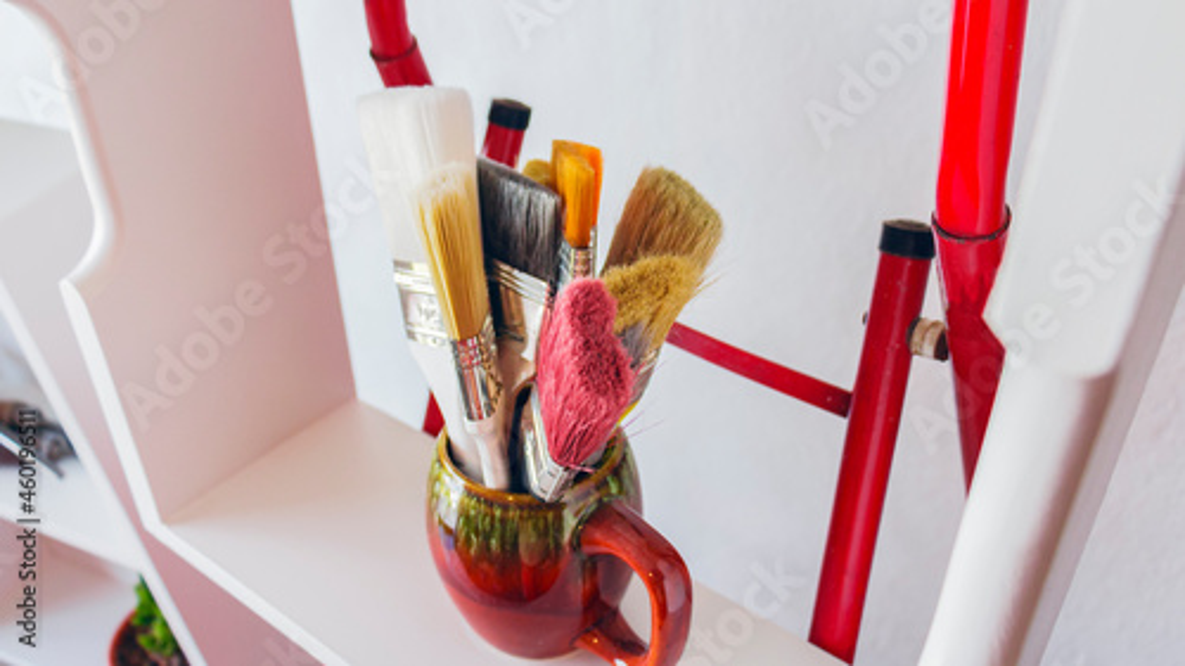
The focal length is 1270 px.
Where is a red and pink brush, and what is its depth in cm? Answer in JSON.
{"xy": [574, 389], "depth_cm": 47.2}
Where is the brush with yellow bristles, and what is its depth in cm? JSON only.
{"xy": [465, 306], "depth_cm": 50.7}
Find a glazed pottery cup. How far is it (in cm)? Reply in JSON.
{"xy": [558, 565], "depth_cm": 54.1}
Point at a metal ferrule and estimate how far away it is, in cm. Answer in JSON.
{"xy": [539, 456], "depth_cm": 52.0}
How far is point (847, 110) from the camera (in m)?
0.65
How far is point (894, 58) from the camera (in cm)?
62.7
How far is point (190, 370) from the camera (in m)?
0.69
